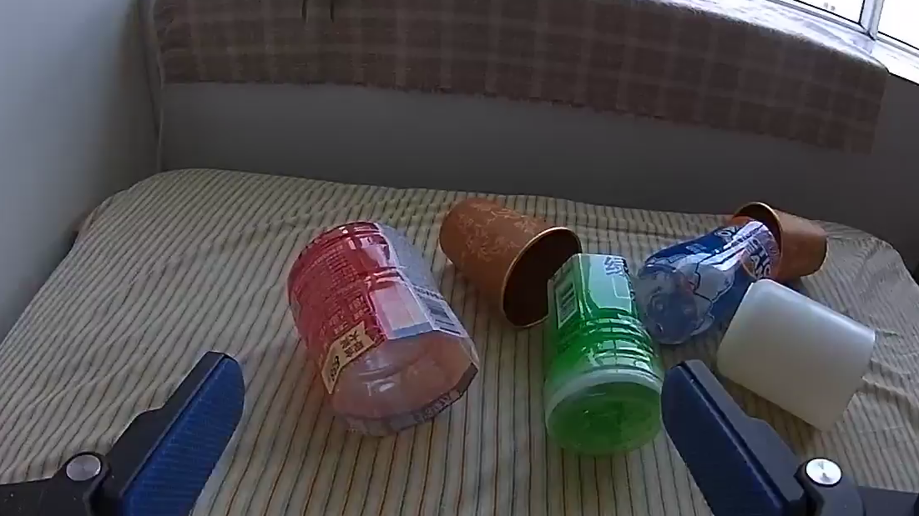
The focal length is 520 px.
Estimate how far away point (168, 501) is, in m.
0.069
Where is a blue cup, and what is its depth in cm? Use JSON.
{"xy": [705, 286], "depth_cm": 29.7}
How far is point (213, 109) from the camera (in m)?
0.558
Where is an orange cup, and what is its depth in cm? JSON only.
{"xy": [504, 261], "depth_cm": 31.1}
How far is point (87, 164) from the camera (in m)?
0.441
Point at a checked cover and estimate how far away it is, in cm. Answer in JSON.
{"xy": [513, 47], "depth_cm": 50.8}
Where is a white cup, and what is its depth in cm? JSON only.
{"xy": [791, 347], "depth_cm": 24.9}
